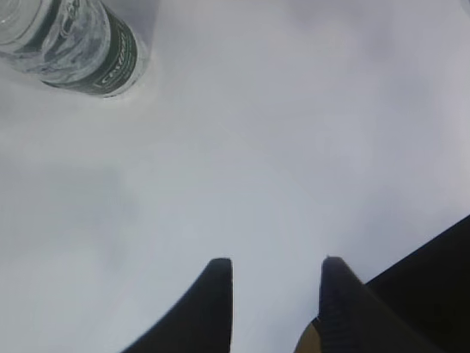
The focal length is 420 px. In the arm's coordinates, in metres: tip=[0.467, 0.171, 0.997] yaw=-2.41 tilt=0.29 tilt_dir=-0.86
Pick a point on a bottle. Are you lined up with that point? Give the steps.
Bottle: pixel (55, 32)
Going straight down, the gripper lands at: (270, 193)
Offset right in the image ≈ -0.108 m
Offset up in the image ≈ 0.094 m
Image right, in the arm's axes = (cos(yaw), sin(yaw)) = (cos(-2.41), sin(-2.41)) = (-0.744, -0.668)
Image up, in the arm's axes = (-sin(yaw), cos(yaw)) = (0.668, -0.744)
Move = offset right × image right + offset up × image up = -0.108 × (-0.744, -0.668) + 0.094 × (0.668, -0.744) = (0.143, 0.002) m
Target = tip + move = (0.467, 0.171) + (0.143, 0.002) = (0.610, 0.173) m
Length of the move = √(0.143² + 0.002²) = 0.143 m
Lined up (within 0.02 m)? 0.143 ≥ 0.02, so no
